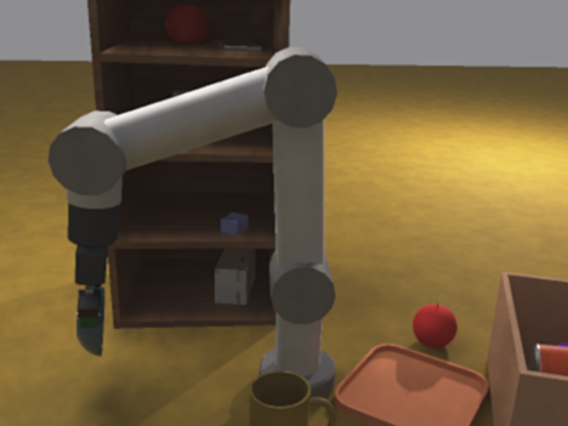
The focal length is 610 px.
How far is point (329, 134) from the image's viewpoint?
8.871 feet

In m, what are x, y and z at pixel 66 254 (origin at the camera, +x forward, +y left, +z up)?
(1.434, 0.501, -0.095)

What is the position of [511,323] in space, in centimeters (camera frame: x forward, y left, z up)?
(84.1, -32.2, -15.6)

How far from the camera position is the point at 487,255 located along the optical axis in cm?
148.4

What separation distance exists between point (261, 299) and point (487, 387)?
469 mm

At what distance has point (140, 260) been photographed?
52.95 inches

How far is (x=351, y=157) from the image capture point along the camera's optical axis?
2.34 meters

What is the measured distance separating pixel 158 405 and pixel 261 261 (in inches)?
20.29

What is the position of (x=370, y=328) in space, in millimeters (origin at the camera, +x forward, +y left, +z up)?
(1148, -166, -220)

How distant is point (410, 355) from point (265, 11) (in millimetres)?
720

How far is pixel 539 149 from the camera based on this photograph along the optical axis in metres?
2.56

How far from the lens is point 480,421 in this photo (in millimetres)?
899

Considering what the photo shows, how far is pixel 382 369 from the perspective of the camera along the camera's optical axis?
3.338 feet

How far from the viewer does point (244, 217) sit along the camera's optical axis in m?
1.13

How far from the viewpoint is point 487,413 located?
918mm
